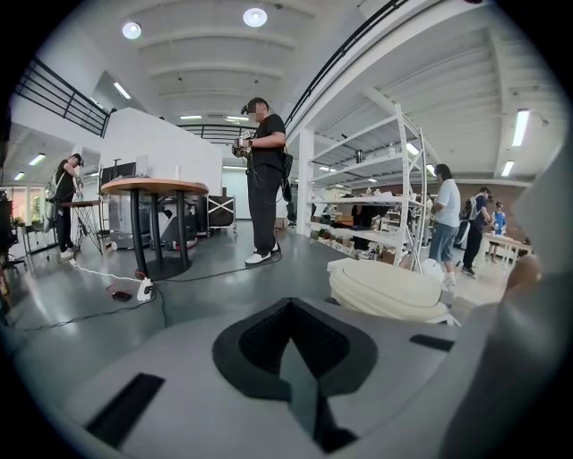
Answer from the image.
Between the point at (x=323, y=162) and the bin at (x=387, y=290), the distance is 290 cm.
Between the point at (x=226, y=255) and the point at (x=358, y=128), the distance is 387 cm.
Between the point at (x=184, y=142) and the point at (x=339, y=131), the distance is 389 cm.
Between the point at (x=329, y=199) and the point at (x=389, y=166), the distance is 105 cm.
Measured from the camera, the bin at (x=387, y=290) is 22 cm away.
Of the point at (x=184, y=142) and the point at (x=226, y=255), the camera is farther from the point at (x=184, y=142).
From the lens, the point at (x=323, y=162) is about 261 cm away.
